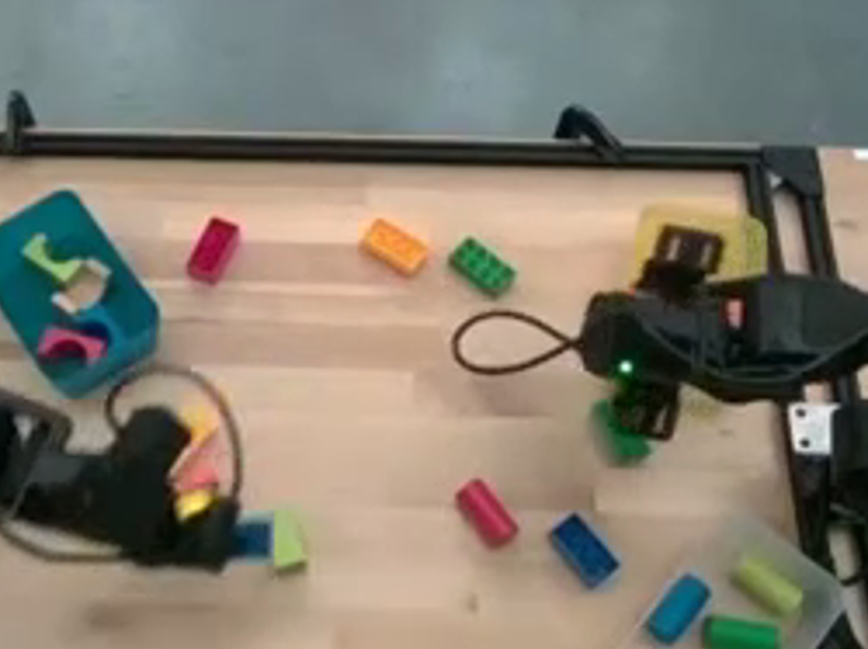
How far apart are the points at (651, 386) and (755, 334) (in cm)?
18.4
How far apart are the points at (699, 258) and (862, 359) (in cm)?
18.4
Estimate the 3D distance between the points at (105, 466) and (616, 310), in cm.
38.1
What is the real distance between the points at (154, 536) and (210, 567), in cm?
6.8
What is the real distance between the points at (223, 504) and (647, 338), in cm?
32.5
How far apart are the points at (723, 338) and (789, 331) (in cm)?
5.3
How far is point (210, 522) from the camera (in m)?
0.784
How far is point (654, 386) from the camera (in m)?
0.931
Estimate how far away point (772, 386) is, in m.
0.758
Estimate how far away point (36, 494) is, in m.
0.738
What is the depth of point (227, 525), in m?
0.788
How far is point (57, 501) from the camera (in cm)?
72.4
